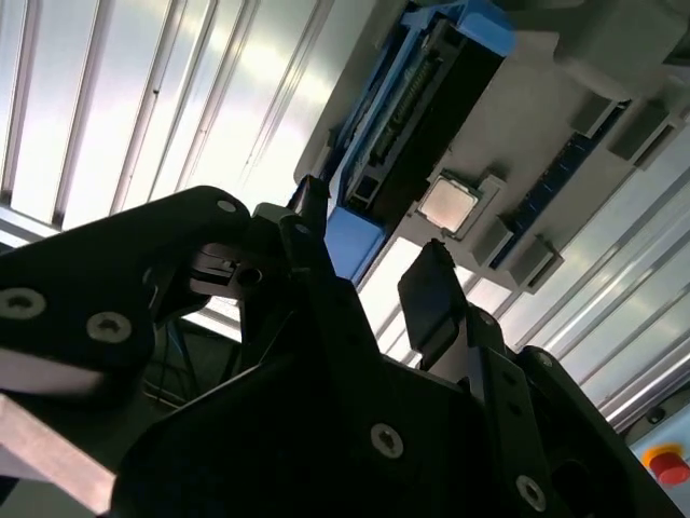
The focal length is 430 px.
Query: From the camera's viewpoint, is point [167, 237] closer in than the blue-edged disk located at [421, 97]?
Options: No | Yes
Result: Yes
Query: Farther one, point [219, 157] or point [92, 262]?
Options: point [92, 262] | point [219, 157]
Result: point [219, 157]
Query: What's the distance from my viewpoint to point [65, 28]?
Options: 13 cm | 27 cm
Result: 27 cm
Query: Is the distance from the camera to point [350, 343] smaller than the distance from the camera to point [587, 236]?
Options: Yes | No
Result: Yes
Query: How far off is point [252, 389] from whoever took this picture?
Options: 4 cm | 7 cm
Result: 7 cm
